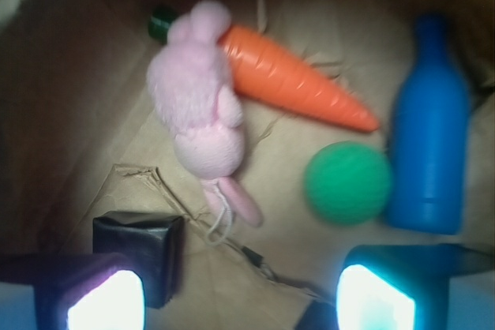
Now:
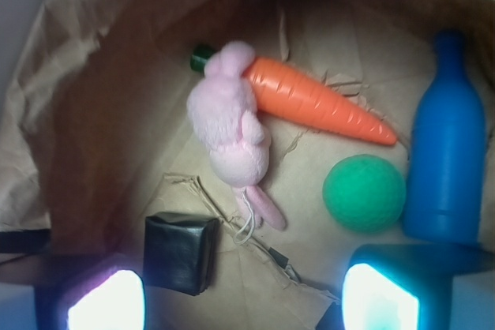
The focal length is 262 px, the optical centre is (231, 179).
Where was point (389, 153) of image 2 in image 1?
[368, 141]
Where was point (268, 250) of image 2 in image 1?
[241, 249]
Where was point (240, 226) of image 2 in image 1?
[210, 225]
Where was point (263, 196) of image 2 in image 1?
[237, 188]
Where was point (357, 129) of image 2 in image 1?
[339, 114]
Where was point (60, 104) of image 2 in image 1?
out of view
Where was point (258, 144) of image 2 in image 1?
[236, 128]
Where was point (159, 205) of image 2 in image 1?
[108, 203]
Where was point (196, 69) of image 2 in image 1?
[155, 35]
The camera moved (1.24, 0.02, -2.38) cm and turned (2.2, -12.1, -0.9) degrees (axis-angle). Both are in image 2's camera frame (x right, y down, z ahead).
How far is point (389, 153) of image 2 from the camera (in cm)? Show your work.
In image 1: (368, 141)
Lens distortion: small
With the camera's turn undone = (368, 141) rotated by (-2.2, 12.1, 0.9) degrees = (448, 149)
Disparity in x = 448 - 389 = 59 px
Pixels from centre = 448 - 231 = 217 px
Depth = (focal length × move right - pixels from centre × move ahead) / disparity = (262 × 1.24 - 217 × (-2.38)) / 59 = (324.88 - (-516.46)) / 59 = 841.34 / 59 = 14.3 cm
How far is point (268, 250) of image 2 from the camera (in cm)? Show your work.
In image 1: (241, 249)
Lens distortion: small
With the camera's turn undone = (241, 249) rotated by (-2.2, 12.1, 0.9) degrees = (297, 263)
Disparity in x = 297 - 268 = 29 px
Pixels from centre = 297 - 231 = 66 px
Depth = (focal length × move right - pixels from centre × move ahead) / disparity = (262 × 1.24 - 66 × (-2.38)) / 29 = (324.88 - (-157.08)) / 29 = 481.96 / 29 = 16.6 cm
